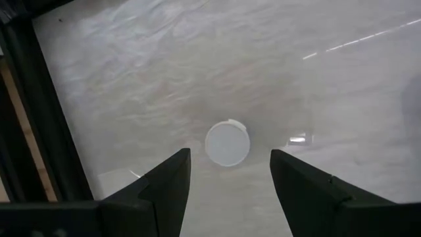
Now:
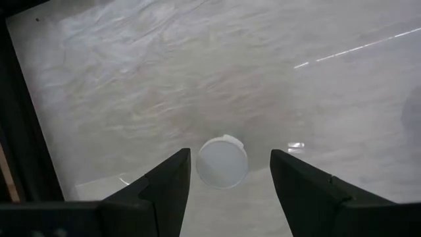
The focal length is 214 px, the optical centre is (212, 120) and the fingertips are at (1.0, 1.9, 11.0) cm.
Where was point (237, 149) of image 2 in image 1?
[240, 132]
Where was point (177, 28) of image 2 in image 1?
[185, 25]
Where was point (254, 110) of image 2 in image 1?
[257, 99]
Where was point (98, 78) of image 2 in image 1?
[115, 72]
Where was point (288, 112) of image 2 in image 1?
[290, 101]
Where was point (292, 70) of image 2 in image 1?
[294, 62]
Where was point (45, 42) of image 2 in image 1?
[67, 40]
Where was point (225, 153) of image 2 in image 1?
[230, 135]
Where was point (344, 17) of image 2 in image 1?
[343, 12]
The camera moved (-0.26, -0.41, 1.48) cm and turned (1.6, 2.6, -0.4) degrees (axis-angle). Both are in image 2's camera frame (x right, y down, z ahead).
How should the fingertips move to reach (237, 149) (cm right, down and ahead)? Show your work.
In image 1: (240, 132)
Lens distortion: small
Corrected for the turn = (240, 132) rotated by (-1.6, -2.6, 0.4) degrees = (230, 138)
Disparity in y = 138 - 149 = -11 px
Pixels from centre = 138 - 120 = 18 px
Depth = (focal length * move down - pixels from centre * move ahead) / disparity = (214 * (-0.41) - 18 * 1.48) / (-11) = (-87.74 - 26.64) / (-11) = -114.38 / (-11) = 10.4 cm
Right of the camera = (x - centre x) * depth / focal length = (237 - 212) * 10.4 / 214 = 1.2 cm
Down from the camera = (y - centre y) * depth / focal length = (149 - 120) * 10.4 / 214 = 1.4 cm
Offset = (right, down, depth) - fingertips = (1.2, 1.4, 10.4) - (1.0, 1.9, 11.0) = (0.2, -0.5, -0.6) cm
Is that point where the fingertips would close? yes
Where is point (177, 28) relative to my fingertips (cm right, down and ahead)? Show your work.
In image 1: (185, 25)
Lens distortion: small
Corrected for the turn = (185, 25) rotated by (-1.6, -2.6, 0.4) degrees = (176, 31)
Disparity in y = 31 - 28 = 3 px, too small to triangulate
Estimated depth ~ 16.4 cm
Right of the camera = (x - centre x) * depth / focal length = (177 - 212) * 16.4 / 214 = -2.7 cm
Down from the camera = (y - centre y) * depth / focal length = (28 - 120) * 16.4 / 214 = -7.1 cm
Offset = (right, down, depth) - fingertips = (-2.7, -7.1, 16.4) - (1.0, 1.9, 11.0) = (-3.7, -9.0, 5.4) cm
Is that point where the fingertips would close? no
